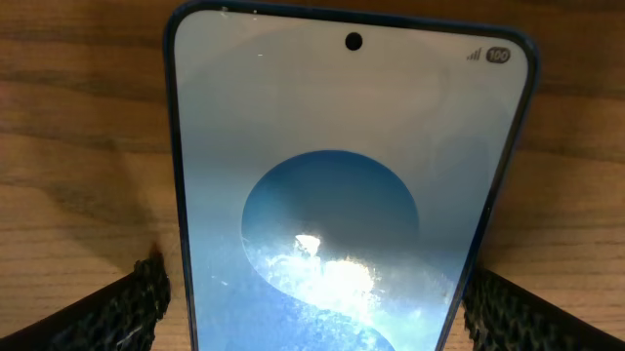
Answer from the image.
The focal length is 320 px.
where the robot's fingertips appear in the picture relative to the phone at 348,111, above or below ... below
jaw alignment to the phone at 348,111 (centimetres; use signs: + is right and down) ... [1, -5]
